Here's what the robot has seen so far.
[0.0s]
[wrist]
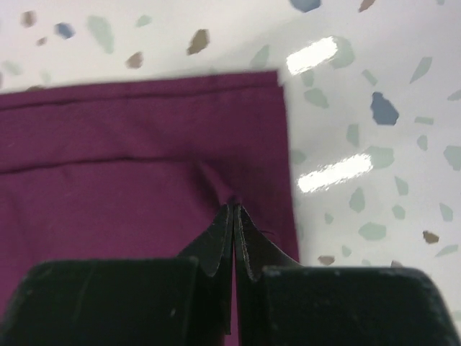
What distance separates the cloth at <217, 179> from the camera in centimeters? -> 17.8 cm.
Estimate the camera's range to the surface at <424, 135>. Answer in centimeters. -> 16.2 cm.
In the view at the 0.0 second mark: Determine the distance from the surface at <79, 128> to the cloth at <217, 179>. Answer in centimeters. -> 9.0 cm.
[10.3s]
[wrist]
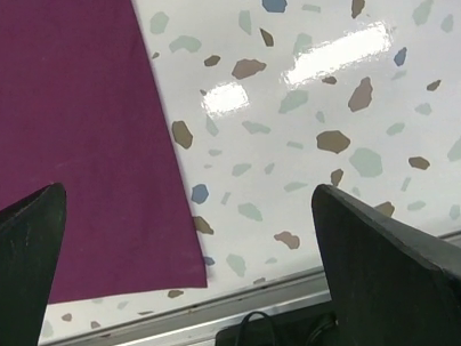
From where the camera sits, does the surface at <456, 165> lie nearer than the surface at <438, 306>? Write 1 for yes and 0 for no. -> 0
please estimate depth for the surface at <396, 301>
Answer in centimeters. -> 9.4 cm.
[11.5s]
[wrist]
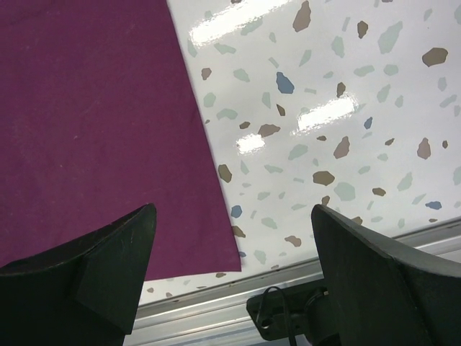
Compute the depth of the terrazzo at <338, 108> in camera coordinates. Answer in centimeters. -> 25.3 cm.
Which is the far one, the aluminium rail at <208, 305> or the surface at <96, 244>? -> The aluminium rail at <208, 305>.
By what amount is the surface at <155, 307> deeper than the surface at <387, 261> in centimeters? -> 29.8 cm.
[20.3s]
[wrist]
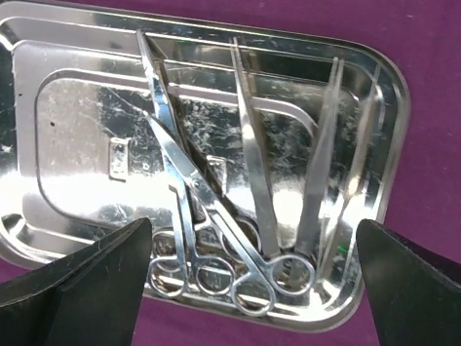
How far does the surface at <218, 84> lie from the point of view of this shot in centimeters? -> 20.6 cm.
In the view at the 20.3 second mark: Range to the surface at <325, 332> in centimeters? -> 22.9 cm.
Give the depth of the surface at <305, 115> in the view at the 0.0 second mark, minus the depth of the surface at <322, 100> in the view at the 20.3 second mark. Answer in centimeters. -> -3.1 cm.
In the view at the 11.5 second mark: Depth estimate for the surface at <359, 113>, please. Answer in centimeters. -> 25.4 cm.
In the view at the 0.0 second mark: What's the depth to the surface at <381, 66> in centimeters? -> 15.2 cm.
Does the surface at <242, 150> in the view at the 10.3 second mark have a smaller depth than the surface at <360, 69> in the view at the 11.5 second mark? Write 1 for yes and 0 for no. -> 0
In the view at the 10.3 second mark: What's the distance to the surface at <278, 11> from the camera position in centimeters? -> 26.1 cm.
